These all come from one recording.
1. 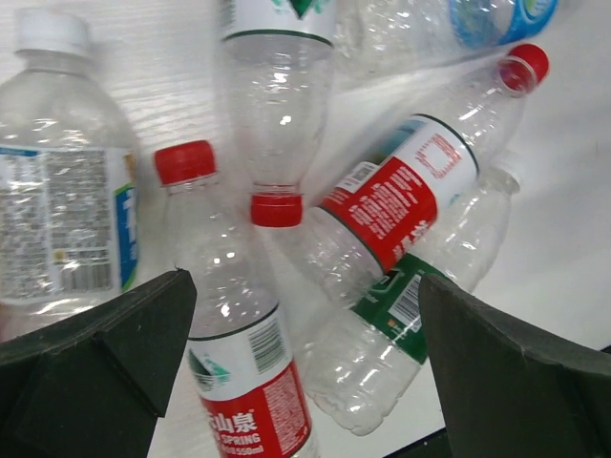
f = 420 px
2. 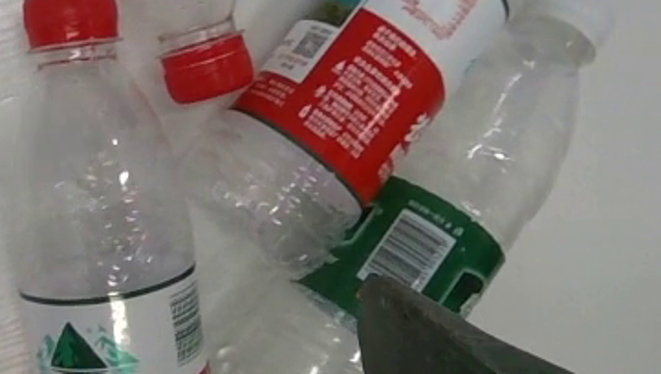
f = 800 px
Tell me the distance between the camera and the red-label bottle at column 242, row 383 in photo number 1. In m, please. 0.23
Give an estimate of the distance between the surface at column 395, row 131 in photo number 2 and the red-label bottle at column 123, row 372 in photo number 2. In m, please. 0.13
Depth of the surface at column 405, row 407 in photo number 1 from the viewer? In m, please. 0.35
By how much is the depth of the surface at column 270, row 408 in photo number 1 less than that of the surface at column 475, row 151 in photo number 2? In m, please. 0.08
